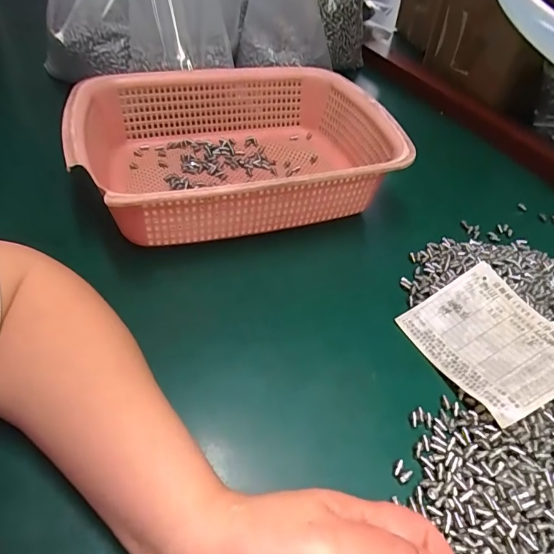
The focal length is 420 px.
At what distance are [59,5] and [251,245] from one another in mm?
483

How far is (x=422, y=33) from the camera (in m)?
0.696

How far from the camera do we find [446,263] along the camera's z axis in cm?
38.2

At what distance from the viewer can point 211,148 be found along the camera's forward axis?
495 millimetres

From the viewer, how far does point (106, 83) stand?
44.4 centimetres

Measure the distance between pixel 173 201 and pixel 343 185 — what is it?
147 mm

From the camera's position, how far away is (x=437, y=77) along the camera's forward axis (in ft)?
2.092

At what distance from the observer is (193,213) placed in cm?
33.8

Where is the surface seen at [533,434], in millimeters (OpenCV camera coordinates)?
(165, 101, 270)

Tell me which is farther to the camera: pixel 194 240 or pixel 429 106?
pixel 429 106

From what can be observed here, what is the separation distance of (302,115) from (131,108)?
199 millimetres

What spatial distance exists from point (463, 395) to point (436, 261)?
13.4cm

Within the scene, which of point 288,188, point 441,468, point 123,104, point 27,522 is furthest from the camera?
point 123,104

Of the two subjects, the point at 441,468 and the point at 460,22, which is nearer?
the point at 441,468

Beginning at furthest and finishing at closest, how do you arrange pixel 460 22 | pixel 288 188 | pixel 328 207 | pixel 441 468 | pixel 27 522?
pixel 460 22
pixel 328 207
pixel 288 188
pixel 441 468
pixel 27 522

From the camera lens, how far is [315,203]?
372 mm

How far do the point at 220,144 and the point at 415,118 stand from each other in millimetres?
326

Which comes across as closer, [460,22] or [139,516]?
[139,516]

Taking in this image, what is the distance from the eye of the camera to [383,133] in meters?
0.414

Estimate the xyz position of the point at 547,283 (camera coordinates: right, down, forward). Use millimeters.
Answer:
(226, 5, 351)

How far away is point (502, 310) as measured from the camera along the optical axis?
0.323 m

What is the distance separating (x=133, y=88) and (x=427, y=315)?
0.383 meters

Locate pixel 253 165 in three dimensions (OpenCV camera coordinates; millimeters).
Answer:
(-27, -127, 480)
